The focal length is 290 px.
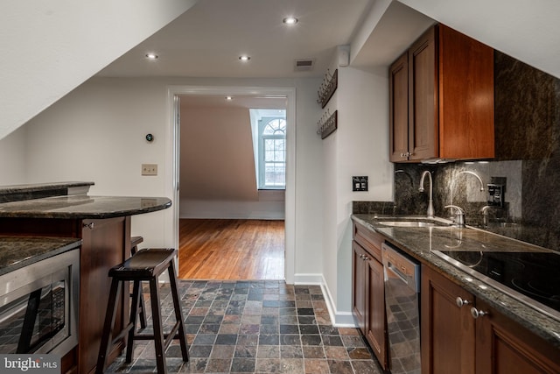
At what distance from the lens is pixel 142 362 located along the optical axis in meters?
1.86

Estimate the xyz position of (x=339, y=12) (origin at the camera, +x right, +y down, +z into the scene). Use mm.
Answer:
(382, -1125, 1892)

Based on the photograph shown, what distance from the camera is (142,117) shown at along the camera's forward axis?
10.5 ft

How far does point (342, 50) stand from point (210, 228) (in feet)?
16.4

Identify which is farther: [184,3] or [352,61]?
[352,61]

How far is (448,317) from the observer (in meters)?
1.05

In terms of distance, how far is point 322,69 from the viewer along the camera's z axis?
291 centimetres

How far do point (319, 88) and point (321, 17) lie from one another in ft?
3.66

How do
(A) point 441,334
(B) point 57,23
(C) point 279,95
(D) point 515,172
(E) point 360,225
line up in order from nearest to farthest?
(B) point 57,23, (A) point 441,334, (D) point 515,172, (E) point 360,225, (C) point 279,95

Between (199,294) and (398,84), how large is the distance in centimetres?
255

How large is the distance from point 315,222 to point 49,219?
232cm

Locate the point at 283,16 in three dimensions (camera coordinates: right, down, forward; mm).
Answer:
(26, -1139, 1954)

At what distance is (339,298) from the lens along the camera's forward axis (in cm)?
234

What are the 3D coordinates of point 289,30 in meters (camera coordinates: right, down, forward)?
(0.07, -1.15, 2.14)

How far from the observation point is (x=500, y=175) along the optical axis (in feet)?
5.17

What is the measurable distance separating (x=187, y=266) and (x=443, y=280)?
328cm

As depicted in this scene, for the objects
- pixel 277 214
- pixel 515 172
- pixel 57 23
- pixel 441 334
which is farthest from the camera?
pixel 277 214

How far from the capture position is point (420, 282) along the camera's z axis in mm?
1245

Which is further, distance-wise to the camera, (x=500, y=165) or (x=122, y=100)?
(x=122, y=100)

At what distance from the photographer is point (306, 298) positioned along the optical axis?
2822 millimetres

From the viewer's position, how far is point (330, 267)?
2.66 m

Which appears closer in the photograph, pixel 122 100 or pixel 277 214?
pixel 122 100

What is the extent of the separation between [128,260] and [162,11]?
131 cm
